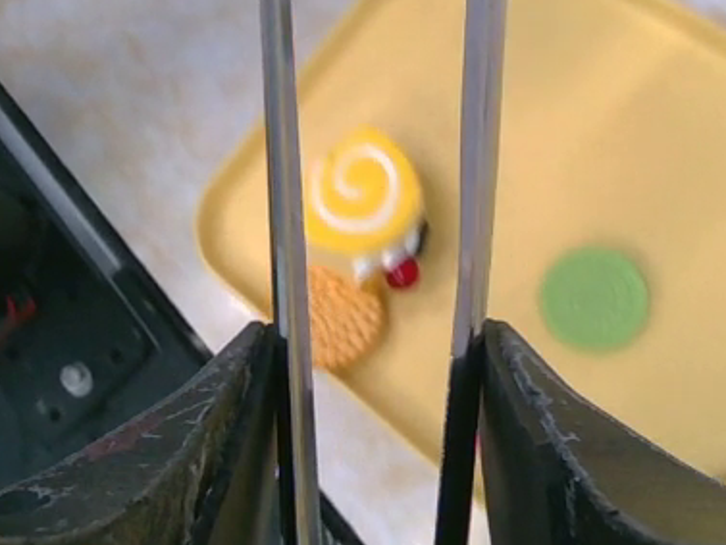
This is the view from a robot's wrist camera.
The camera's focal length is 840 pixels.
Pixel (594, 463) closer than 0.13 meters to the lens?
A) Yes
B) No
A
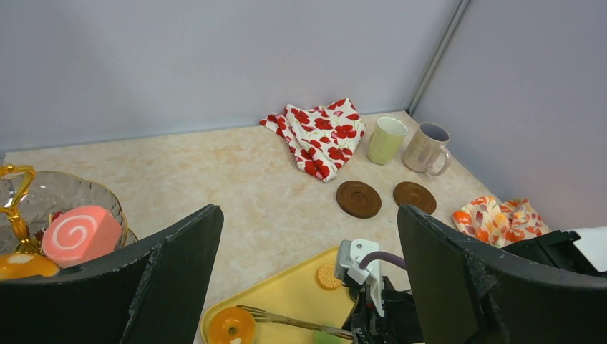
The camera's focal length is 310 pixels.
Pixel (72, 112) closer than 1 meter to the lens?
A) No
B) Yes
B
